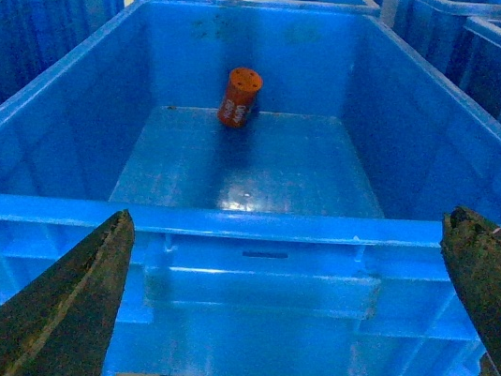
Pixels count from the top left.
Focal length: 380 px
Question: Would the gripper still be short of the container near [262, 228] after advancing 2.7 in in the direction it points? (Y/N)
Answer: N.

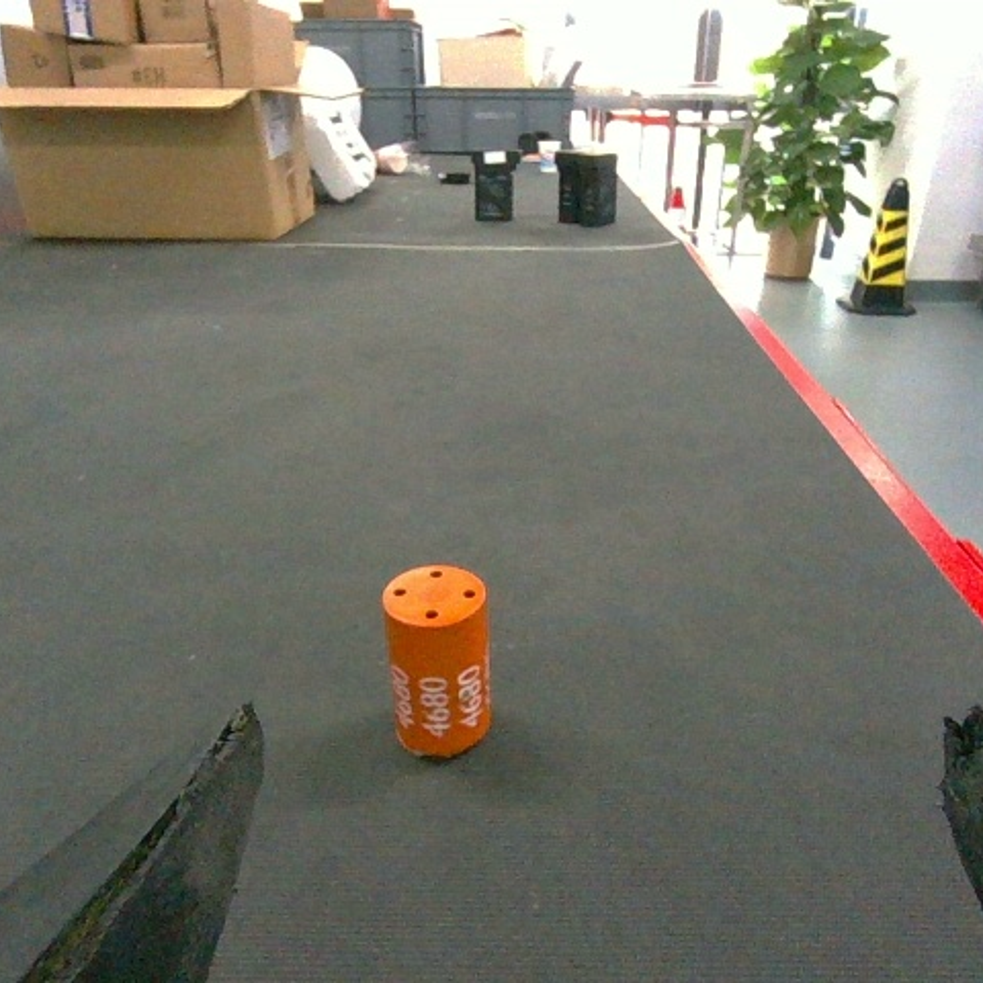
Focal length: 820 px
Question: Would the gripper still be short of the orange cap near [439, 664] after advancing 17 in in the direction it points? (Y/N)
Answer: N.

